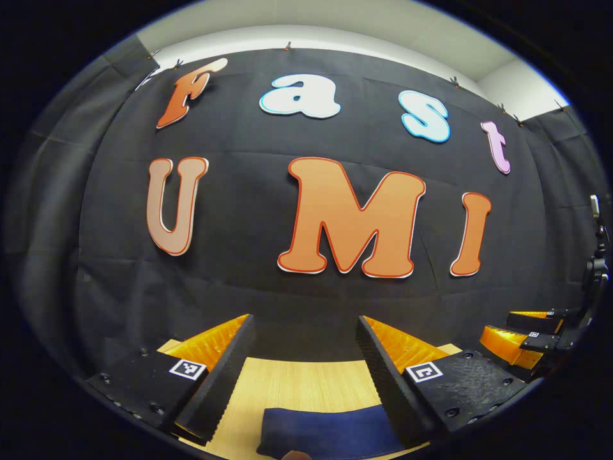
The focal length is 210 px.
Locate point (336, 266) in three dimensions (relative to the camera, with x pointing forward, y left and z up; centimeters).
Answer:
(53.0, -8.0, -11.0)

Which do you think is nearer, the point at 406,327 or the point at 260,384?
the point at 260,384

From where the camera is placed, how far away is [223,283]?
539 mm

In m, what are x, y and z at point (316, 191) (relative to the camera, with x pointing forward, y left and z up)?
(0.496, -0.024, 0.108)

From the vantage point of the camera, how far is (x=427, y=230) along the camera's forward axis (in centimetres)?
50.3

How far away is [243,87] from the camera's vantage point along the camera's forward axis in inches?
19.47

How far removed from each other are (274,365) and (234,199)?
0.640 m

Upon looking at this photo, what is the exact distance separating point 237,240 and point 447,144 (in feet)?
2.284

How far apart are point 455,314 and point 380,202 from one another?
1.683 ft

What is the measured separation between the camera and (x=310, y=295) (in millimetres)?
540

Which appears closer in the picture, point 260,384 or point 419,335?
point 260,384

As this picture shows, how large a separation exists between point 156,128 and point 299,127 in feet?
1.640

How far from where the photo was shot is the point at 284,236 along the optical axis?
51.8 centimetres

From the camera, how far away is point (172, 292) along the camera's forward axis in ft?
1.800

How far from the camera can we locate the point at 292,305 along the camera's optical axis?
0.544m

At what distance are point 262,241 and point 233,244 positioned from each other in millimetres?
84

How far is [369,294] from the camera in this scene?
55.0cm

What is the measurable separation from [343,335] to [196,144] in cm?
81.8

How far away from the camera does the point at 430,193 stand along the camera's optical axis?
1.603ft

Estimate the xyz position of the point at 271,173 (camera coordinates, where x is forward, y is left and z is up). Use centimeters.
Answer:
(50.4, 9.1, 16.6)
